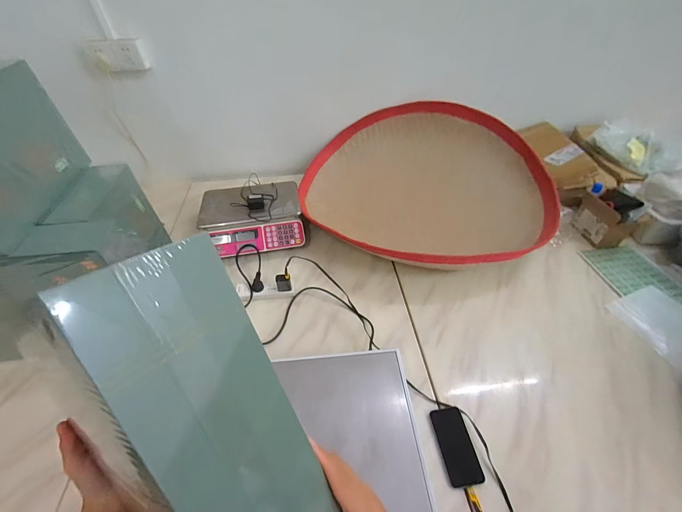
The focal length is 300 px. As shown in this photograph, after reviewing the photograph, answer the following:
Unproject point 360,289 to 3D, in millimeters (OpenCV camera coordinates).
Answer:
(60, 101, 928)

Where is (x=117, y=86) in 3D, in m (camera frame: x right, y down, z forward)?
(-0.844, -0.638, 1.149)

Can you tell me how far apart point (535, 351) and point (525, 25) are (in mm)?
1555

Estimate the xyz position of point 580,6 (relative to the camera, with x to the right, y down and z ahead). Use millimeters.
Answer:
(1018, -1057, 1293)

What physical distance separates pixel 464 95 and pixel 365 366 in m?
1.771

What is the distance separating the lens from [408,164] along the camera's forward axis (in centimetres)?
131.1

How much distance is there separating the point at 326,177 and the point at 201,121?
66.5 centimetres

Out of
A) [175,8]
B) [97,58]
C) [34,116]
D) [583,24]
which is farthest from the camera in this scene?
[583,24]

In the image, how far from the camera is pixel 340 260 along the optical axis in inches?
40.06

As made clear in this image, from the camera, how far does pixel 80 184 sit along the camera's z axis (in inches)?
28.73

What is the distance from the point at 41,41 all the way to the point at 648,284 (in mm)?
2058

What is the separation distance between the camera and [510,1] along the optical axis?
1467mm

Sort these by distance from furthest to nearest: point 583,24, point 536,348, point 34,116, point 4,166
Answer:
point 583,24 > point 536,348 > point 34,116 > point 4,166

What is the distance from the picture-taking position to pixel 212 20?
1.255 metres

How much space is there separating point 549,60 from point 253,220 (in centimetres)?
156.2

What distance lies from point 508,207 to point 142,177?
59.75 inches

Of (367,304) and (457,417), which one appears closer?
(457,417)

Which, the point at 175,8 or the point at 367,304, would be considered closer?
the point at 367,304

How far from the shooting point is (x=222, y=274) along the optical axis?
8.29 inches

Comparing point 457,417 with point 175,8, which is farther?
point 175,8

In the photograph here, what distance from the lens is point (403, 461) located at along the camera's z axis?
0.518 metres

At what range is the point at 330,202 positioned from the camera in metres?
1.247

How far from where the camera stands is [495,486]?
584mm
